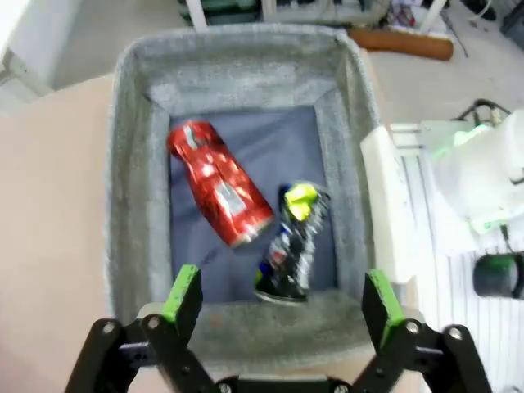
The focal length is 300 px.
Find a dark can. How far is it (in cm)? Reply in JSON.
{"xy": [292, 241], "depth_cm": 24.6}
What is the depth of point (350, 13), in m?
1.210
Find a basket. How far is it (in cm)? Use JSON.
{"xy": [124, 205], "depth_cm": 23.1}
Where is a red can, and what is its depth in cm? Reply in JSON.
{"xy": [218, 182], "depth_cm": 25.5}
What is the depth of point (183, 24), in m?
1.296
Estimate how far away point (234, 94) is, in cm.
30.9
